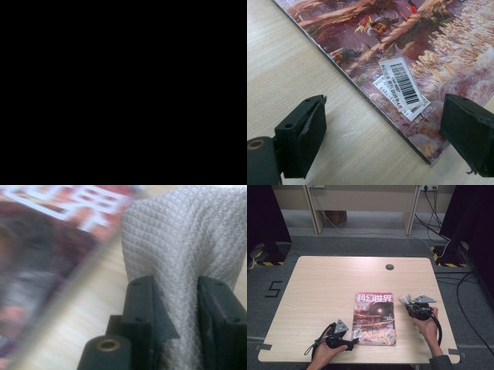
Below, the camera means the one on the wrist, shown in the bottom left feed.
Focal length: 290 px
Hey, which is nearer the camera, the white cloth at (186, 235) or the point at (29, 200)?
The white cloth at (186, 235)

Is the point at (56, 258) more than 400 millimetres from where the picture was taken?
No

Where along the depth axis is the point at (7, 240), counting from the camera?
183 millimetres

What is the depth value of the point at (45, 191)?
206 millimetres

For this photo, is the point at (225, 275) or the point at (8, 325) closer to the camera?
The point at (225, 275)

